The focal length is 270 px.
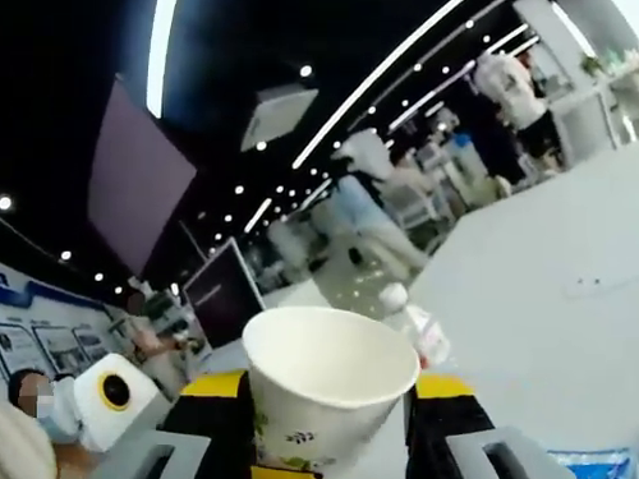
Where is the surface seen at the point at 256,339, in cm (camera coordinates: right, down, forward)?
(-2.4, 3.8, 9.6)

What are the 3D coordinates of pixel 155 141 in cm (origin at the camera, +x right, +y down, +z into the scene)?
(-35.9, -22.1, 48.9)

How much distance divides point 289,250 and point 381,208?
2.692 meters

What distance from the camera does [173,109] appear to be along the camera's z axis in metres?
2.463

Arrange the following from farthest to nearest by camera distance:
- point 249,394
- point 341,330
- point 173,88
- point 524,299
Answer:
point 173,88
point 524,299
point 341,330
point 249,394

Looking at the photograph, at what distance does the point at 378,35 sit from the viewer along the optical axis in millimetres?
2843

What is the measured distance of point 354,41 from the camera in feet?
9.296

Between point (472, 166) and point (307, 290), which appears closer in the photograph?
point (307, 290)

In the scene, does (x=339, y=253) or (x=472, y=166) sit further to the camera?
(x=339, y=253)

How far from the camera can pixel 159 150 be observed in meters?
0.498

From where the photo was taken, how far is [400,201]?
9.343ft

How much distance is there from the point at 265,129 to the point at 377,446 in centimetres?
348.4

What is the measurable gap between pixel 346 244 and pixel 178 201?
482.0 cm

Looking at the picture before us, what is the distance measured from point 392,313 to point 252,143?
3.476m

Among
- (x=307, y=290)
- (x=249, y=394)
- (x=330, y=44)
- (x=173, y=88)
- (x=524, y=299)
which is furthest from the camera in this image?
(x=330, y=44)

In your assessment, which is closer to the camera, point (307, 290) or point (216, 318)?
point (216, 318)

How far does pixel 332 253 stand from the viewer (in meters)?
5.358

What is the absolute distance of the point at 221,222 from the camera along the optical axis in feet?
15.934

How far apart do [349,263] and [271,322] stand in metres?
5.191

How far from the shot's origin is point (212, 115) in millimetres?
2869

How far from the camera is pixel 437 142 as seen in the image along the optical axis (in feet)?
9.790

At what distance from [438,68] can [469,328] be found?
5721 mm

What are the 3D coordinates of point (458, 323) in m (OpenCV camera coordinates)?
(0.252, 0.151, 0.430)
